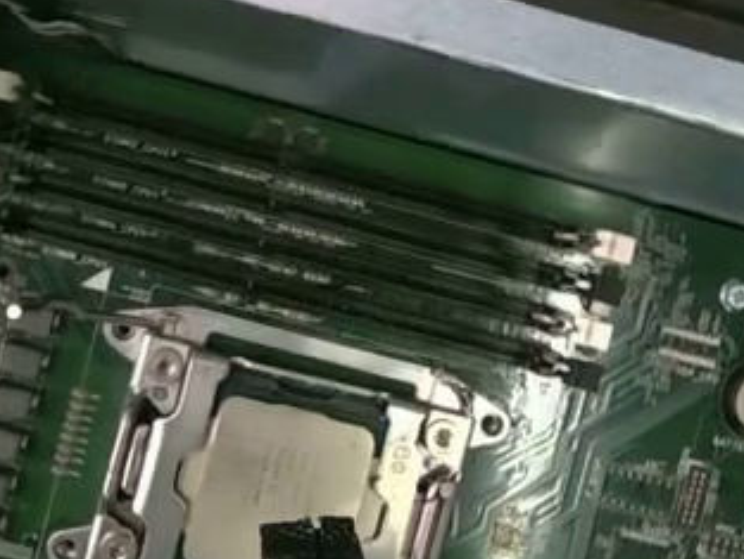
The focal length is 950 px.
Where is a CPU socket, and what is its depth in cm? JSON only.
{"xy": [255, 424], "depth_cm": 22.4}
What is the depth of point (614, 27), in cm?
8.5
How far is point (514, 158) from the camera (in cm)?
22.3
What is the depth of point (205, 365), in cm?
22.4
